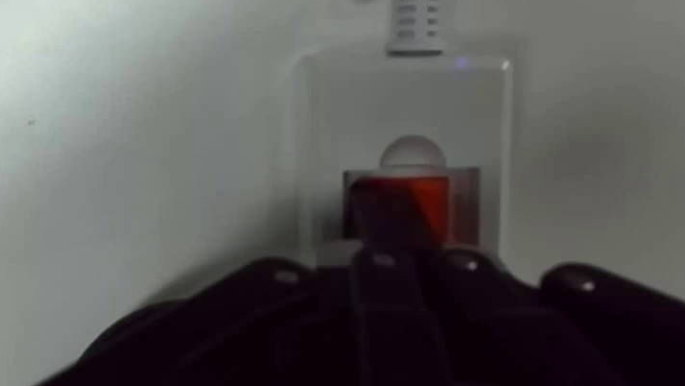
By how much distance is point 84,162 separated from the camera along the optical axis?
0.20 meters

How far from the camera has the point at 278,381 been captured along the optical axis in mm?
125

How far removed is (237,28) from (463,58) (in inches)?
2.59

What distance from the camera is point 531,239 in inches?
8.82

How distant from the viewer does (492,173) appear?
0.695ft

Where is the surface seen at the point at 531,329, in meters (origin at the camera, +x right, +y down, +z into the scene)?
(0.026, 0.019, 0.105)

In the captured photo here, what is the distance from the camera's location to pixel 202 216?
20.6 centimetres

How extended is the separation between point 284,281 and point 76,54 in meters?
0.11

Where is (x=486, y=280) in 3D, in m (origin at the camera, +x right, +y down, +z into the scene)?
(0.025, 0.015, 0.128)

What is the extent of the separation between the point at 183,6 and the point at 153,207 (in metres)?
0.06

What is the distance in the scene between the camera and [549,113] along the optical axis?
21.6 cm

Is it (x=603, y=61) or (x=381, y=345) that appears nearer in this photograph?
(x=381, y=345)

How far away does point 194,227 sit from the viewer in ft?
0.68

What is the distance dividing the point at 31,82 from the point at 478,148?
5.11 inches

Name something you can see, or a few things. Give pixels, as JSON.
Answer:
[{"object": "small orange-red switch", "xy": [431, 203]}]

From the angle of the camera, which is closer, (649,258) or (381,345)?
(381,345)

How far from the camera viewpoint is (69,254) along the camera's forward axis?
0.663ft

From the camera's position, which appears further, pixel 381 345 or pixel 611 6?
pixel 611 6
